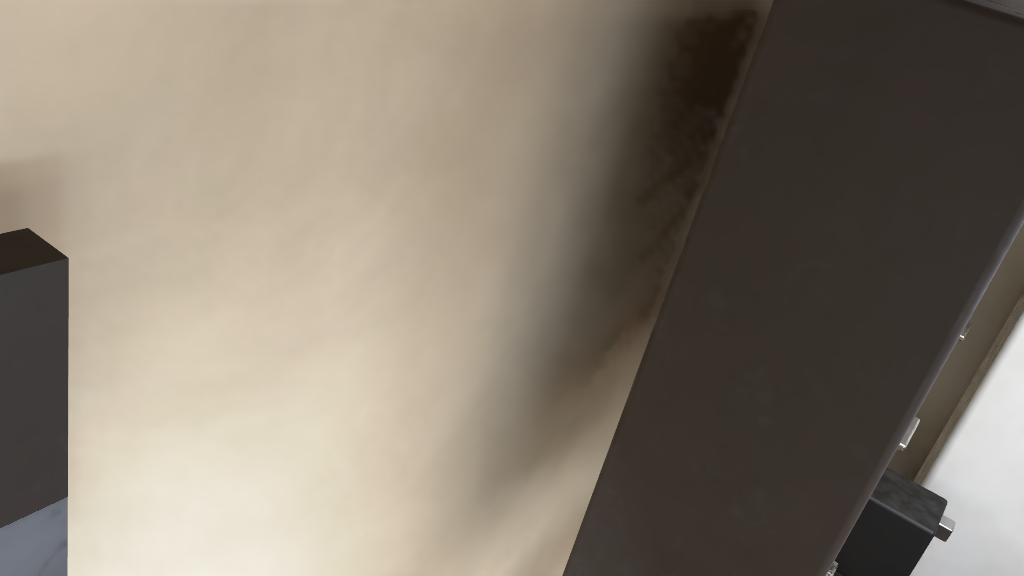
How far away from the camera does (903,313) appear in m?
0.834

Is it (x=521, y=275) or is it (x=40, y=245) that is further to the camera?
(x=521, y=275)

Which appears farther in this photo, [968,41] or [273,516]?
[273,516]

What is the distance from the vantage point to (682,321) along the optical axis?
0.970 m

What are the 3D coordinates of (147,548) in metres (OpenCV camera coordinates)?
(-0.339, 0.242, 0.820)

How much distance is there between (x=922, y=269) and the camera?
81.4 cm

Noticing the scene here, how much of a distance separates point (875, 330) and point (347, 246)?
518 mm

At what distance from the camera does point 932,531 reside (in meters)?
2.546

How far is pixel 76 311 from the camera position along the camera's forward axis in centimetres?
63.4

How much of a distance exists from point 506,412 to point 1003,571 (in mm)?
2237

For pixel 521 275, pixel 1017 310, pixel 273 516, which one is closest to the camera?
pixel 273 516

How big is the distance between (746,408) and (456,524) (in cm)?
64.1

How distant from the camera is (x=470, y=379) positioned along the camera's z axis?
1225 mm

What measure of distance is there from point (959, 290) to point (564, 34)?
49.9 cm

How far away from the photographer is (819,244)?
2.828 feet

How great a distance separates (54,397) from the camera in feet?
1.699

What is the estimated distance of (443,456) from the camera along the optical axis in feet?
4.163

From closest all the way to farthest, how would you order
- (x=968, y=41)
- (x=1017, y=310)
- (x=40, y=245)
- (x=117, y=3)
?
(x=40, y=245), (x=117, y=3), (x=968, y=41), (x=1017, y=310)

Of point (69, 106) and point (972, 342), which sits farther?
point (972, 342)

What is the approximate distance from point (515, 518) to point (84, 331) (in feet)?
3.744

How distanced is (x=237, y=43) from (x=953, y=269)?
64.0cm

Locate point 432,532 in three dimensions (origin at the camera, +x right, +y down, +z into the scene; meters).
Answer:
(-0.123, 0.378, 1.365)

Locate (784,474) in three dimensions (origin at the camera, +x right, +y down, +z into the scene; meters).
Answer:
(0.293, 0.200, 0.949)
